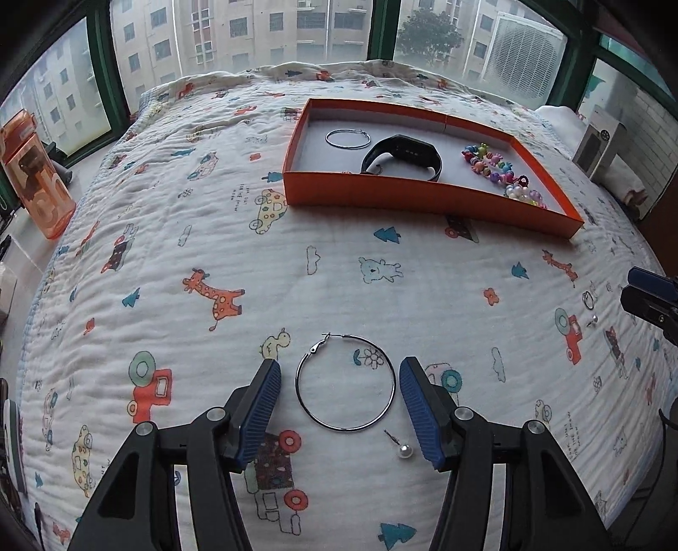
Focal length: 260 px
Q1. From the camera's point of view, which is nearer: the spot at pixel x=457, y=243 or the spot at pixel x=532, y=376?
A1. the spot at pixel x=532, y=376

Q2. How far is the spot at pixel x=207, y=211 from me, looking through this camera? Round it. Spell it out.
A2. nineteen centimetres

Q3. need distance the spot at pixel x=407, y=185 to the spot at pixel x=332, y=109
Round it. Spell it out.
A3. twenty centimetres

